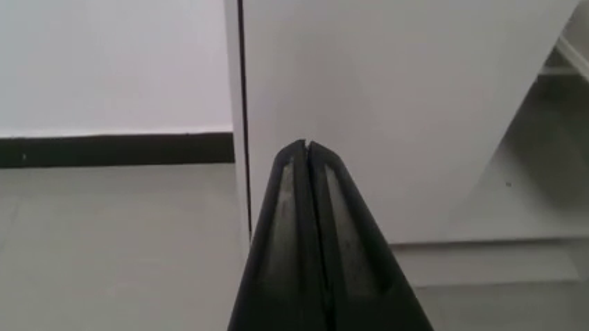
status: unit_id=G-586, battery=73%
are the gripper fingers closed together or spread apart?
The fingers are closed, with their tips together.

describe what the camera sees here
A dark gripper points at a pale cabinet-like panel standing on a light grey floor, with a white wall and a black strip along its base on the left.

How far does pixel (32, 261) sit from the floor at pixel (36, 283)? Reply in plain English.
That's roughly 0.042 m.

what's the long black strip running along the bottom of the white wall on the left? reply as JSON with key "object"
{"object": "baseboard"}

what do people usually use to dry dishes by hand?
a dish towel

Who's closer to the camera, pixel (32, 261) or pixel (326, 29)? Reply in plain English.
Pixel (326, 29) is nearer.

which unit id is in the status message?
The unit id is G-586.

